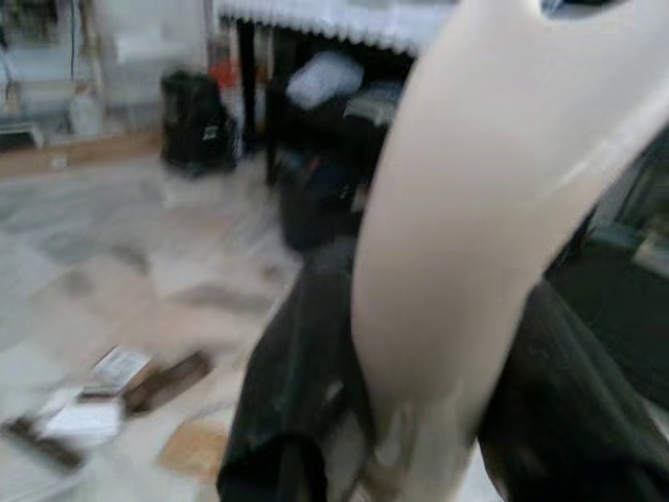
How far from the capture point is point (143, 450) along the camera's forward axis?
2.759 ft

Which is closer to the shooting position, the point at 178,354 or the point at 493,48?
the point at 493,48

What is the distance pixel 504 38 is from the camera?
0.068 meters

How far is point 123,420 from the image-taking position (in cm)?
87.7

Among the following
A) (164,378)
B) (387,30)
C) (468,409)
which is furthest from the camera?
(387,30)

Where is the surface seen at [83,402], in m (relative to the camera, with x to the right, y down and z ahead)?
(-0.519, 0.323, 0.863)

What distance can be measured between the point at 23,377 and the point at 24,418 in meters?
0.142

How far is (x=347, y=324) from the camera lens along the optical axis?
2.64 inches

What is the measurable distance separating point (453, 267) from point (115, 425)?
97.1cm

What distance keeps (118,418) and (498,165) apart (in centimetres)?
99.2

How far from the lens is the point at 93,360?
3.290 feet

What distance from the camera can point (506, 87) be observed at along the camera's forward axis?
68 mm

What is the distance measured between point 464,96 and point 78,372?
1.138 m

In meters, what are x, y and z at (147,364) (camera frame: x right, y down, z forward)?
(-0.428, 0.273, 0.958)

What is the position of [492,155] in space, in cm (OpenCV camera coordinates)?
(2.5, -1.4, 6.8)

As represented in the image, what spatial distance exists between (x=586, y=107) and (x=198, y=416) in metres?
0.985

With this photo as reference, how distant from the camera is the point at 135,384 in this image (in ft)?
3.008

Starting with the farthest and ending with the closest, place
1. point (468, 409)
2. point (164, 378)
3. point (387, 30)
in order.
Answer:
point (387, 30) > point (164, 378) > point (468, 409)

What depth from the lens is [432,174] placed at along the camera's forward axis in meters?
0.073

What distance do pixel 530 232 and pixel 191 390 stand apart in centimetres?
101.1

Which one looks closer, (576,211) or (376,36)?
(576,211)

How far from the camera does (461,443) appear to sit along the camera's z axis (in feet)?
0.221

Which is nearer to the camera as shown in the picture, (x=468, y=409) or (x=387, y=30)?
(x=468, y=409)
